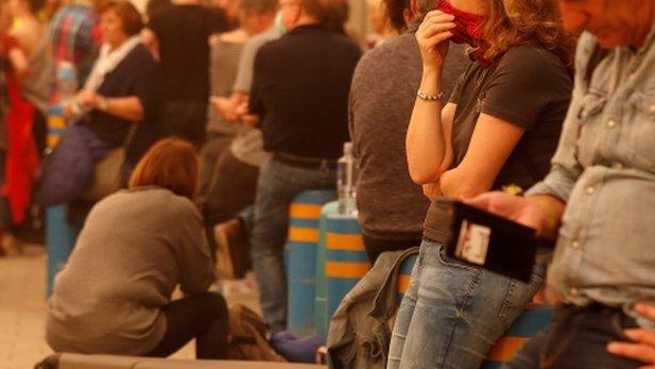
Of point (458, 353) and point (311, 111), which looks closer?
point (458, 353)

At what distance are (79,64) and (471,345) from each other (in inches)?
557

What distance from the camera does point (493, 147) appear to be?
24.4ft

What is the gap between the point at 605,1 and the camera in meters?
5.31

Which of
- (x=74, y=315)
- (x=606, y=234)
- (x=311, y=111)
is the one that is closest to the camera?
(x=606, y=234)

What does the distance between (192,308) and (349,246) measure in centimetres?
72

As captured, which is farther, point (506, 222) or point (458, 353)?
point (458, 353)

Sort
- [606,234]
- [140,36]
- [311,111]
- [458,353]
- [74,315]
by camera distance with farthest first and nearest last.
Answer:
[140,36] → [311,111] → [74,315] → [458,353] → [606,234]

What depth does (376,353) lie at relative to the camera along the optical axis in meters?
9.13

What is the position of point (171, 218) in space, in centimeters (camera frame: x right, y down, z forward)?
(-64, 14, 1250)

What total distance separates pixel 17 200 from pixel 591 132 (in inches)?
662

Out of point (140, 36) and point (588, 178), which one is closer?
point (588, 178)

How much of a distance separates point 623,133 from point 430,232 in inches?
99.1

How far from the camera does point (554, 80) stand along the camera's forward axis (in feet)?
24.8

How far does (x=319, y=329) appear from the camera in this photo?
1359 cm

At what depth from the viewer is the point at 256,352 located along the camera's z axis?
1256cm

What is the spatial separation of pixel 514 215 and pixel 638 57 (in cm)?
47

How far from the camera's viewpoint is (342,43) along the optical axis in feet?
51.6

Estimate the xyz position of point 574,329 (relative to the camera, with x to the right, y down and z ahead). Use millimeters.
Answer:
(446, 261, 5455)

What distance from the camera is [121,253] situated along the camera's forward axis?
40.3 ft

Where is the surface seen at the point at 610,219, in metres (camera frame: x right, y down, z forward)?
(0.50, 0.06, 5.34)

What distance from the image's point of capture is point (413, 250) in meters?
8.87

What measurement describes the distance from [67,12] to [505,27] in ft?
47.2
